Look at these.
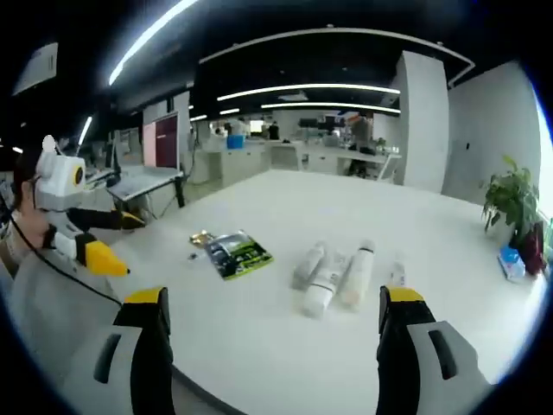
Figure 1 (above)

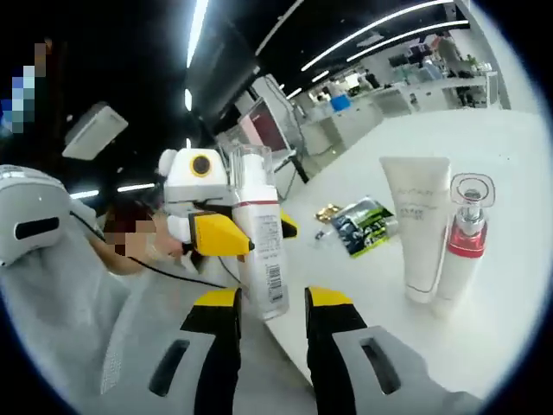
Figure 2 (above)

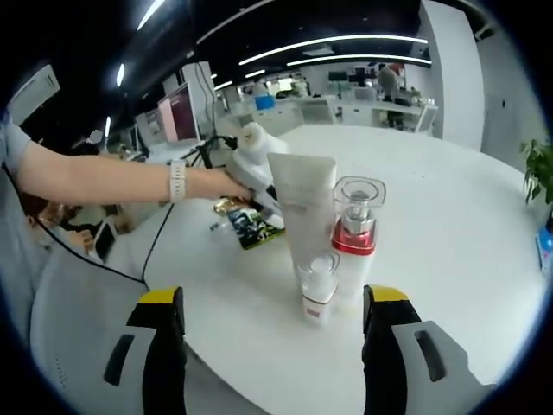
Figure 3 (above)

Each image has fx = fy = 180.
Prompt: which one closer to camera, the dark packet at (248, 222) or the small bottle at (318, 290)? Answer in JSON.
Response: {"estimate": "small bottle"}

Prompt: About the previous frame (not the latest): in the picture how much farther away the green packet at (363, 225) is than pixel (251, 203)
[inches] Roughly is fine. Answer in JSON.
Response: {"estimate_in": 9}

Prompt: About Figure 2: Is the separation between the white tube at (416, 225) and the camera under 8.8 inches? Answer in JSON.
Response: {"estimate": true}

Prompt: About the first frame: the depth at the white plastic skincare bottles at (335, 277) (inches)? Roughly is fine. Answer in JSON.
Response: {"estimate_in": 11}

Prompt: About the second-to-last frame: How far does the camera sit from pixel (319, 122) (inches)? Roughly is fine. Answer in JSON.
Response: {"estimate_in": 131}

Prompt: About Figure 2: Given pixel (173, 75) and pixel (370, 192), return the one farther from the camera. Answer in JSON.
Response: {"estimate": "pixel (173, 75)"}

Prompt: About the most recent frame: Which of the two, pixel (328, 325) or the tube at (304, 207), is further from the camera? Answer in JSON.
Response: {"estimate": "pixel (328, 325)"}

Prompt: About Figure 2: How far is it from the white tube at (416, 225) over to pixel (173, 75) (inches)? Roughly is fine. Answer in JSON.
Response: {"estimate_in": 126}

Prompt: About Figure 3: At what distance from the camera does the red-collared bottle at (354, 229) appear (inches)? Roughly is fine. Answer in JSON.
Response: {"estimate_in": 5}

